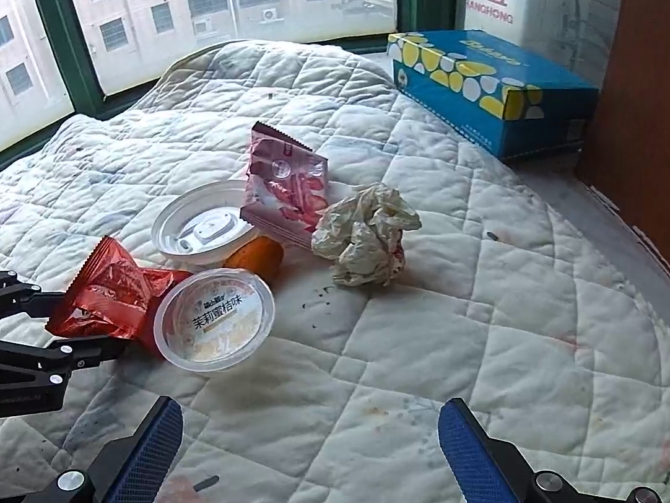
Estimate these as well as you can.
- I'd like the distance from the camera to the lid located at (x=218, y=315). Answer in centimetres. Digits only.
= 21.8
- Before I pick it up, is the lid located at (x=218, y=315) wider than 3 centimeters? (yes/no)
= yes
